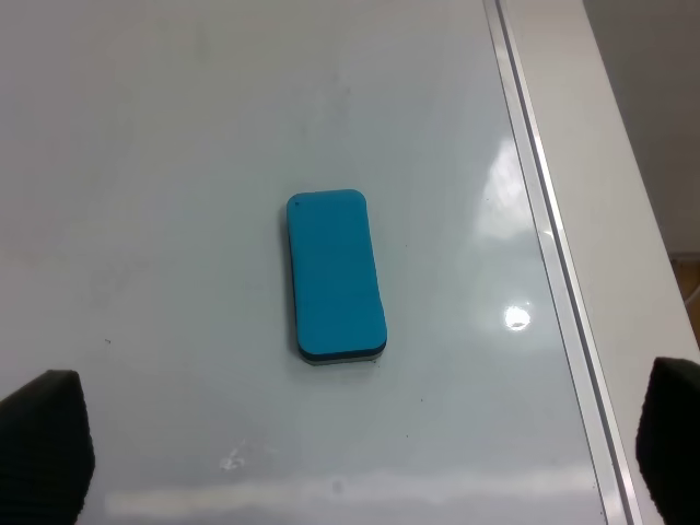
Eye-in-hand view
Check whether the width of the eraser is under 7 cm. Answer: yes
